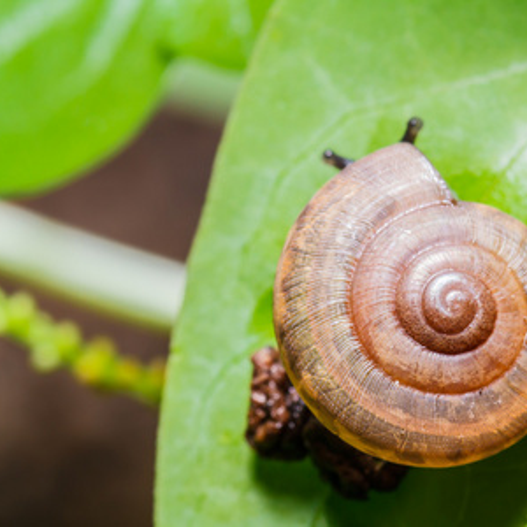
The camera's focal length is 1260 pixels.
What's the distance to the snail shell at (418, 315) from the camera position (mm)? Approximately 83 mm.
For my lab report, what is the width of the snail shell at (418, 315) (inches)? Something like 0.8 in.
